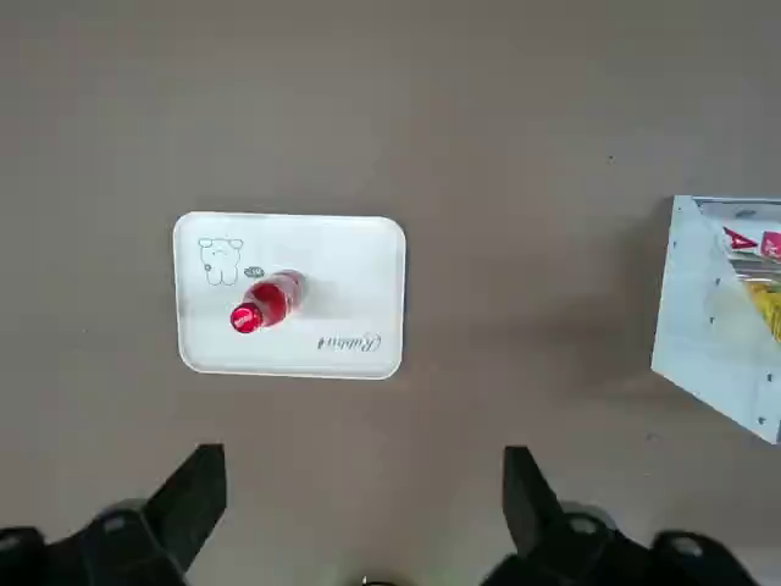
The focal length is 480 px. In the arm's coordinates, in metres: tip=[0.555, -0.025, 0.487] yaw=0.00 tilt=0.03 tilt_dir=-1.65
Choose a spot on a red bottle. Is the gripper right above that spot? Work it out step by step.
Red bottle: pixel (275, 296)
Going straight down, the gripper lands at: (393, 280)
Gap right in the image ≈ -0.127 m
Gap up in the image ≈ -0.001 m
Image right, in the arm's axes = (cos(yaw), sin(yaw)) = (cos(0.00), sin(0.00)) = (1.000, 0.000)
Image up, in the arm's axes = (-sin(yaw), cos(yaw)) = (0.000, 1.000)
Move = gap right × image right + gap up × image up = -0.127 × (1.000, 0.000) + (-0.001) × (0.000, 1.000) = (-0.127, -0.001) m
Target = tip + move = (0.555, -0.025) + (-0.127, -0.001) = (0.428, -0.026) m
Length of the move = √((-0.127)² + (-0.001)²) = 0.127 m
Lined up (within 0.02 m)? 0.127 ≥ 0.02, so no
